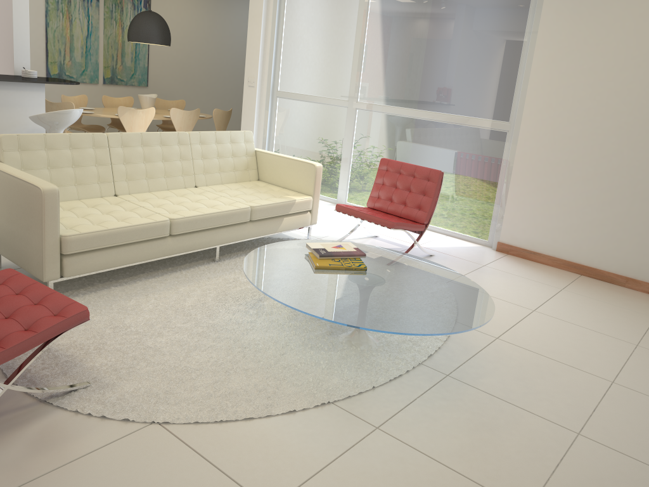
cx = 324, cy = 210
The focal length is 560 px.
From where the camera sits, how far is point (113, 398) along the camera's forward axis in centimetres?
256

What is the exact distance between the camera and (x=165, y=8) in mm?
9567

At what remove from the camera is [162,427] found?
7.93 ft

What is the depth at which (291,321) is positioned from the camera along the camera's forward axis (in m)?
3.56

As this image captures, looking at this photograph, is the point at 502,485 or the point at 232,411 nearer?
the point at 502,485

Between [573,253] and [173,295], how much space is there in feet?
11.9

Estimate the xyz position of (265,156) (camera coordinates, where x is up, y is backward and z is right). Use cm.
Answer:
(52, -552, -58)

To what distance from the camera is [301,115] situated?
7165 millimetres

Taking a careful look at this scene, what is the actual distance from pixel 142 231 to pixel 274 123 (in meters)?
3.93

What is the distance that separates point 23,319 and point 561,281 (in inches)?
165

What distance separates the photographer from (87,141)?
14.0 feet

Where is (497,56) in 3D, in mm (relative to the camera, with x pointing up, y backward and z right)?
(1509, -5492, 1690)

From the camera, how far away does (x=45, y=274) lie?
133 inches

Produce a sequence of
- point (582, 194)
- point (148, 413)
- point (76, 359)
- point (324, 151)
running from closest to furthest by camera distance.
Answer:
point (148, 413) → point (76, 359) → point (582, 194) → point (324, 151)

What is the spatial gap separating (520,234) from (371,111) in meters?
2.19

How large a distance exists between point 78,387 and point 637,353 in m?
3.34

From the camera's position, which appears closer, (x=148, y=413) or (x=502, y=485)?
(x=502, y=485)

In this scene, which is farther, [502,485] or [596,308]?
[596,308]

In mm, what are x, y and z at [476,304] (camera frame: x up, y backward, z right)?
(-519, -3086, 838)

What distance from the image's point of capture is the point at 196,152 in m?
5.03

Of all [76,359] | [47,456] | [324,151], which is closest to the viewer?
[47,456]

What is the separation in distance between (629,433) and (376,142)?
4287 mm

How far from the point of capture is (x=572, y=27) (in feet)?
16.3
